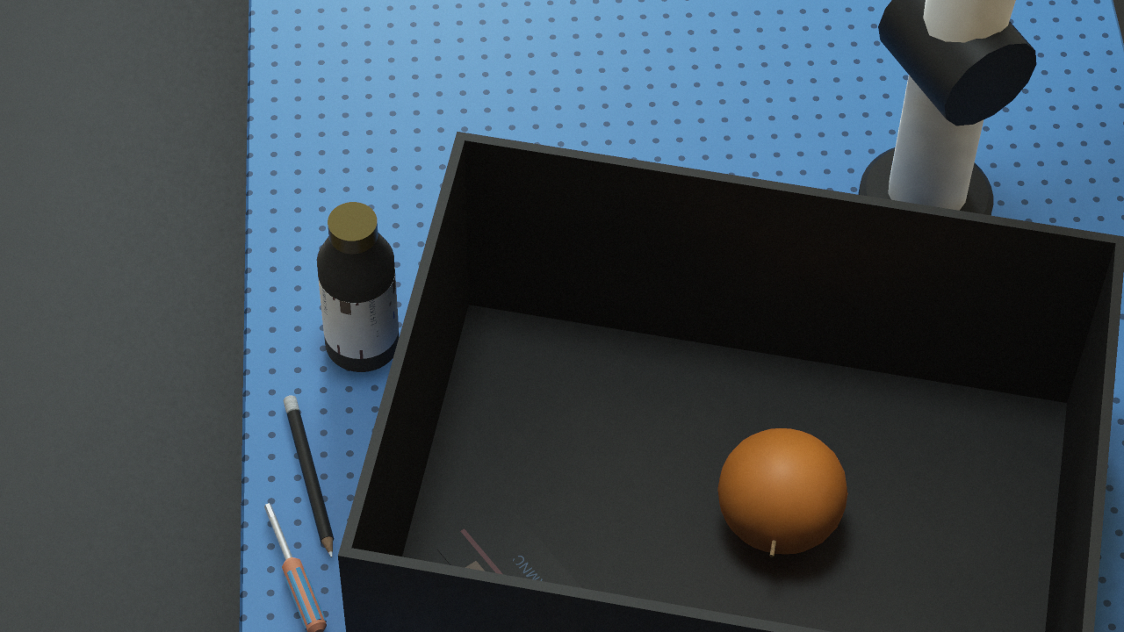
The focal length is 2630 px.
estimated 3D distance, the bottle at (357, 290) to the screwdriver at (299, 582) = 18 cm
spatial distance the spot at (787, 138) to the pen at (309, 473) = 42 cm
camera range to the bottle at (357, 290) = 161 cm
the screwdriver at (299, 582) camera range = 157 cm
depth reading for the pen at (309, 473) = 162 cm
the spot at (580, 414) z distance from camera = 166 cm
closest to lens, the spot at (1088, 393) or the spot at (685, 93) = the spot at (1088, 393)
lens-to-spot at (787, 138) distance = 179 cm
